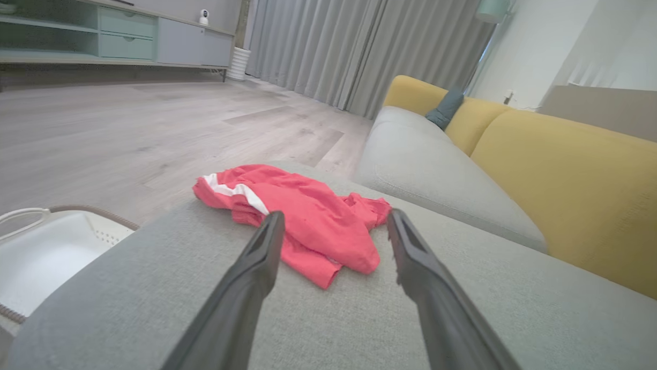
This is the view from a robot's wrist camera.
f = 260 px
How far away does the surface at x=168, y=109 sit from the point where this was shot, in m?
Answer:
1.709 m.
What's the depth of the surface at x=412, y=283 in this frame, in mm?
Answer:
78 mm.
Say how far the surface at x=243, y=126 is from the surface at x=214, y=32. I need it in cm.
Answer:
136.4 cm.
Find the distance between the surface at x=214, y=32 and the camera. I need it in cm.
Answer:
254.0 cm.
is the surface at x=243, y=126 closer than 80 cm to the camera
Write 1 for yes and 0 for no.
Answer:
0
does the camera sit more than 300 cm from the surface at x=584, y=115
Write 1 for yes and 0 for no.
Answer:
0
